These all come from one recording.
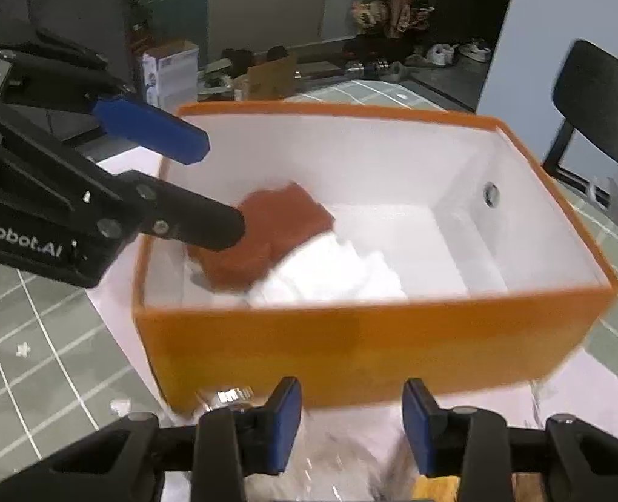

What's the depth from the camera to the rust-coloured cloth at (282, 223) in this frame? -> about 383 mm
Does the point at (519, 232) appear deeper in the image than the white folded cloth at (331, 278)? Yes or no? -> yes
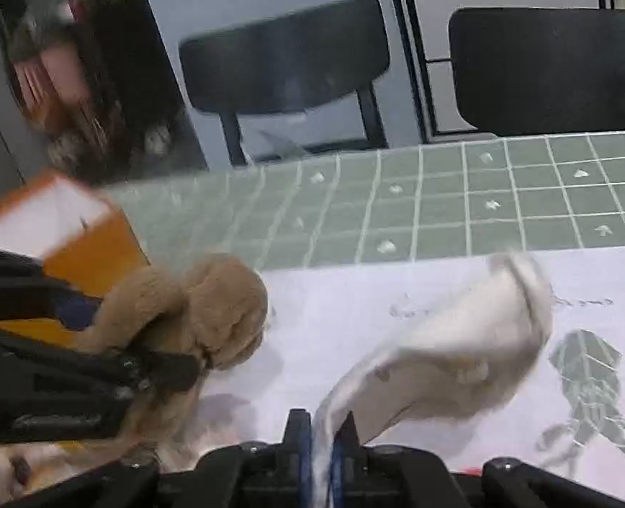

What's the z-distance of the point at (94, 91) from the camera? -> about 2892 mm
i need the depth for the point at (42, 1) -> about 2753 mm
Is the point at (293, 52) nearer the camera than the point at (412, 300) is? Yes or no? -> no
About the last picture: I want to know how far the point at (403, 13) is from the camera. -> about 1824 mm
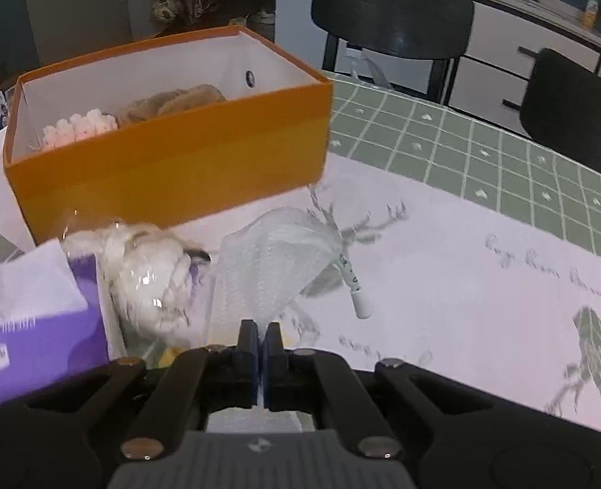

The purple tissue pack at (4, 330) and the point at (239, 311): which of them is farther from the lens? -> the purple tissue pack at (4, 330)
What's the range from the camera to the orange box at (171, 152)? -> about 317 mm
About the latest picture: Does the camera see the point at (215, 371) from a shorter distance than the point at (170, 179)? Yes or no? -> yes
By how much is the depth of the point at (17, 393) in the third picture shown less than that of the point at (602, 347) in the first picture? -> 180 mm
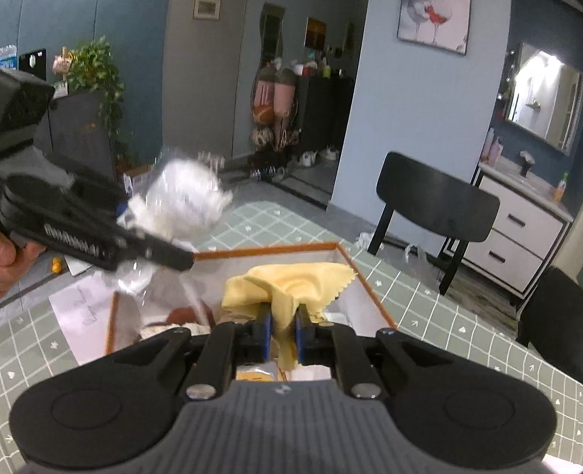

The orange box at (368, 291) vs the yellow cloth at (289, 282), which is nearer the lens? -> the yellow cloth
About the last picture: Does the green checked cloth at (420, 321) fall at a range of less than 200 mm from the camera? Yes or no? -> no
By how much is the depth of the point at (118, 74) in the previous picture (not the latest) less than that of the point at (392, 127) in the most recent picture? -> 1241 mm
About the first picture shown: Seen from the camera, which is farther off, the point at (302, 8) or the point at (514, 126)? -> the point at (302, 8)
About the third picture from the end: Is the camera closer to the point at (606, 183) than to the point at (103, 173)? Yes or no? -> yes
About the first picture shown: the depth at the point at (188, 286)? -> about 363 mm
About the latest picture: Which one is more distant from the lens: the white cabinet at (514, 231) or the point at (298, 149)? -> the point at (298, 149)
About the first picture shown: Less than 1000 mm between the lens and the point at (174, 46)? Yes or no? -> no
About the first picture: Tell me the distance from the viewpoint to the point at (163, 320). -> about 211 mm
